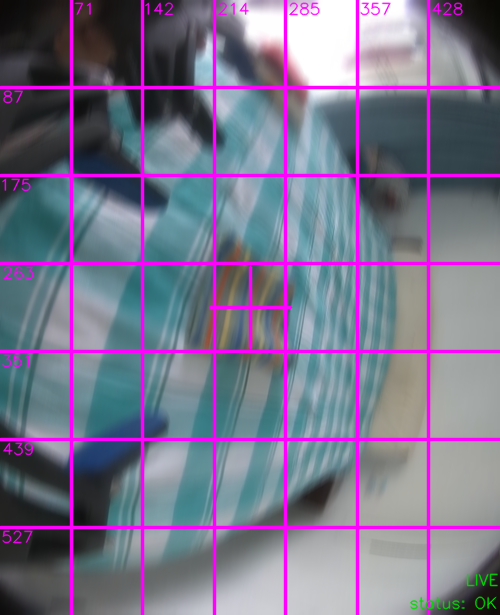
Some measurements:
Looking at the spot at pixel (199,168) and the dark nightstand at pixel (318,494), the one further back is the dark nightstand at pixel (318,494).
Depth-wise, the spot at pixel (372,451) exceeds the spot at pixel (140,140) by 97.0 centimetres.
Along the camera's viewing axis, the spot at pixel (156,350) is 30.1 centimetres out.
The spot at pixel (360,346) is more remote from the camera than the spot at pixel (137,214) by 92.1 centimetres.
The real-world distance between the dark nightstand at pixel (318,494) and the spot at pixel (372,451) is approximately 47.7 centimetres.
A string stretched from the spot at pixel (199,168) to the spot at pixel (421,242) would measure 217.2 centimetres.
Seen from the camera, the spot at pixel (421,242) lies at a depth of 159.8 centimetres.
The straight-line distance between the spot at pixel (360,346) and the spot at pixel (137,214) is 128.2 centimetres.
